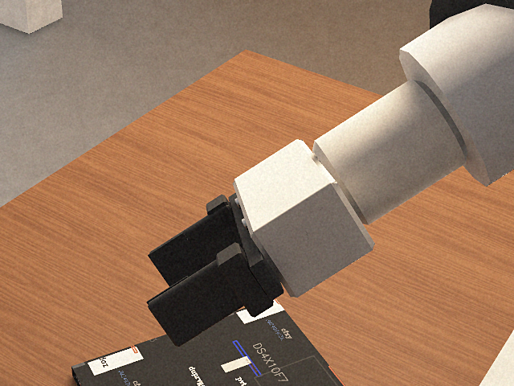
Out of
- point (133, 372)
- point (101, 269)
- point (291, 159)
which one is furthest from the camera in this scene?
point (101, 269)

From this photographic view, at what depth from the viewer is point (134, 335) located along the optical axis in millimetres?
868

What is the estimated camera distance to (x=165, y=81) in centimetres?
272.5

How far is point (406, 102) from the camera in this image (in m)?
0.39

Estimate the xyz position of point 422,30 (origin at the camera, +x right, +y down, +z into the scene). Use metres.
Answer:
(0.527, -0.516, 3.049)

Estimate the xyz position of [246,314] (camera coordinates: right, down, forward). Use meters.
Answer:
(-0.009, 0.111, 0.878)

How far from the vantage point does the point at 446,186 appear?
3.531ft

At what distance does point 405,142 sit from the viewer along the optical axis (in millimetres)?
380

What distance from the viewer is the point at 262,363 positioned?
0.83 metres

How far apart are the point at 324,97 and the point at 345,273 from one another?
0.35 m

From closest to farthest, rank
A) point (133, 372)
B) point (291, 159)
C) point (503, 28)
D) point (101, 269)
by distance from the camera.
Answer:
point (503, 28) < point (291, 159) < point (133, 372) < point (101, 269)

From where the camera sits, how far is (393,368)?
0.84 metres

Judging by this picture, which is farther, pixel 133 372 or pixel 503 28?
pixel 133 372

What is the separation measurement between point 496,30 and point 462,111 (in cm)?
3.5

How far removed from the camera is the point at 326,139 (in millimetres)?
392

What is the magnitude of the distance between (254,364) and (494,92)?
505 millimetres

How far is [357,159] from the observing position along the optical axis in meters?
0.38

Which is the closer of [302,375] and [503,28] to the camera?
[503,28]

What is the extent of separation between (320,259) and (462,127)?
0.08 meters

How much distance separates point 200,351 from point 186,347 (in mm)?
13

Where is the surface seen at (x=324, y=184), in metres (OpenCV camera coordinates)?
(0.025, -0.003, 0.357)

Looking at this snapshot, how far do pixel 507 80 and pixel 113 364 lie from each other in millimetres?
540
